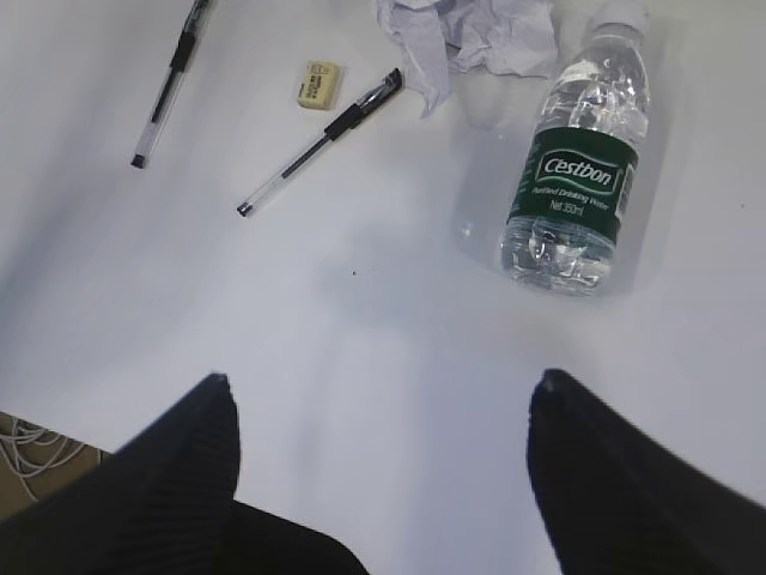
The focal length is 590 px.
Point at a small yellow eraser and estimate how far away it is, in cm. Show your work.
Position in the image: (317, 89)
Edge pixels: (312, 108), (325, 62)
Size in the image = sqrt((325 - 312)^2 + (108 - 62)^2) = 48 px
Physical size ≈ 3.5 cm
Depth = focal length * physical size / size in the image = 590 * 3.5 / 48 = 43.0 cm
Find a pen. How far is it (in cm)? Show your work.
Position in the image: (391, 84)
Edge pixels: (238, 212), (401, 76)
Size in the image = sqrt((401 - 238)^2 + (212 - 76)^2) = 212 px
Physical size ≈ 14.9 cm
Depth = focal length * physical size / size in the image = 590 * 14.9 / 212 = 41.5 cm
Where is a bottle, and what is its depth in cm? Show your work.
Position in the image: (567, 210)
Edge pixels: (535, 130), (637, 157)
Size in the image = sqrt((637 - 535)^2 + (157 - 130)^2) = 106 px
Physical size ≈ 5.7 cm
Depth = focal length * physical size / size in the image = 590 * 5.7 / 106 = 31.7 cm
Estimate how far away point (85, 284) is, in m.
0.436
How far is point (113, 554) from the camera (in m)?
0.067
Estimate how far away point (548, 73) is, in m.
0.393
